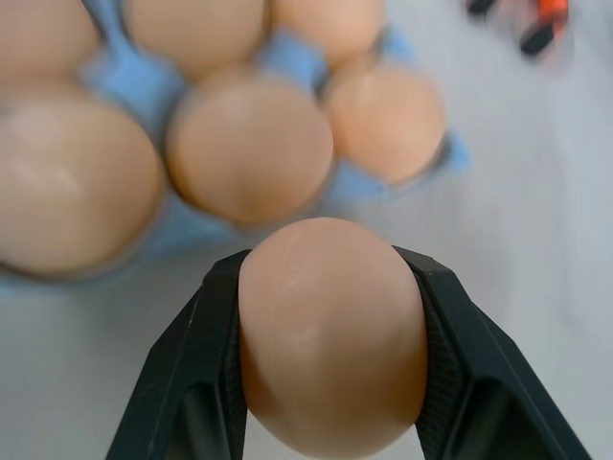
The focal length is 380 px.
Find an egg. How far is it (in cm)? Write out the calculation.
Position in the image: (335, 344)
Opposite edges: (241, 342), (425, 335)
Apparent size = sqrt((425 - 241)^2 + (342 - 335)^2) = 184 px
Physical size ≈ 3.3 cm
Depth = focal length * physical size / apparent size = 380 * 3.3 / 184 = 6.8 cm
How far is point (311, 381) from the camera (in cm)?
6.2
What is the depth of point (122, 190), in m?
0.084
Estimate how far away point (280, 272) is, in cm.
6.8
